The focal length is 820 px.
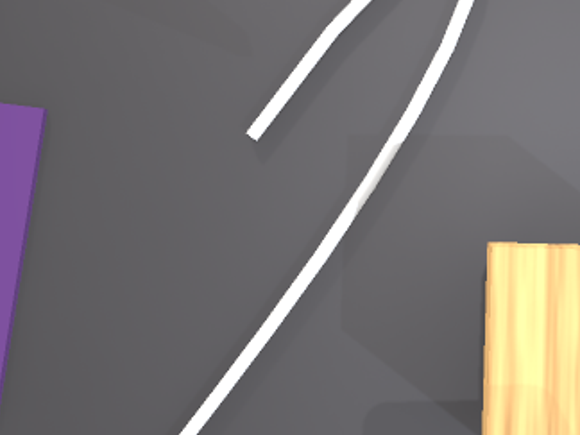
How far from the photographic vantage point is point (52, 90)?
263 mm

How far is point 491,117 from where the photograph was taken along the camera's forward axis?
0.741 feet

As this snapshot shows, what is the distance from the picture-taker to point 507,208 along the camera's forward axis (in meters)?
0.223

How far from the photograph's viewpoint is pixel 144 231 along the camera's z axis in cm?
25.2

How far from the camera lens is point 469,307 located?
8.82 inches
